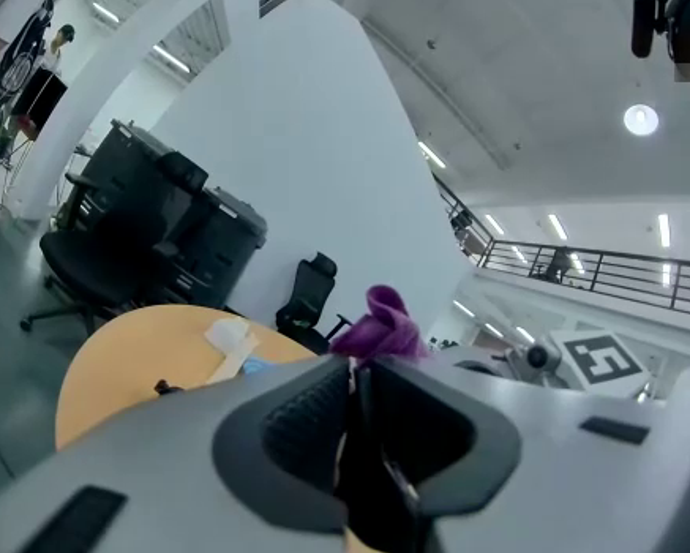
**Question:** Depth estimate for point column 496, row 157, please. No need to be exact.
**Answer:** Around 5.0 m

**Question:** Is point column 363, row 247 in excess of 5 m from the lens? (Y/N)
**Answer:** N

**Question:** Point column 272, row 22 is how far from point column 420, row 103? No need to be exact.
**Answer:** Around 4.6 m

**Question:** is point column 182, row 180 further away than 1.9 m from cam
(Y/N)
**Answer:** N

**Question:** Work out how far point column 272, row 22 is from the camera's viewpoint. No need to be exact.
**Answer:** Around 1.6 m

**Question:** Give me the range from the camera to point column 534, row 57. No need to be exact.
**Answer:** Around 2.3 m

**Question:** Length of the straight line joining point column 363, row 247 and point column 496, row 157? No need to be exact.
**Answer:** Around 5.2 m

